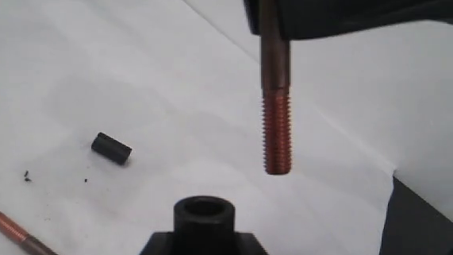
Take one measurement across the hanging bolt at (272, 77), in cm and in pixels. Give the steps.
Physical size ≈ 1.1 cm
Opposite edges: (261, 78), (290, 77)
Size in the image = √((290 − 261)² + (78 − 77)²) = 29 px
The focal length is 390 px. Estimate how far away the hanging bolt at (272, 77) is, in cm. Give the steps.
Distance from the camera = focal length × physical size ÷ size in the image = 390 × 1.1 ÷ 29 = 14.8 cm
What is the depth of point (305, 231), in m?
0.416
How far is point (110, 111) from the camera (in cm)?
40.6
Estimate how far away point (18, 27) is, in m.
0.438
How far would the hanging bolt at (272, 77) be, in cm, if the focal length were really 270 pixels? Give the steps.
Distance from the camera = focal length × physical size ÷ size in the image = 270 × 1.1 ÷ 29 = 10.2 cm
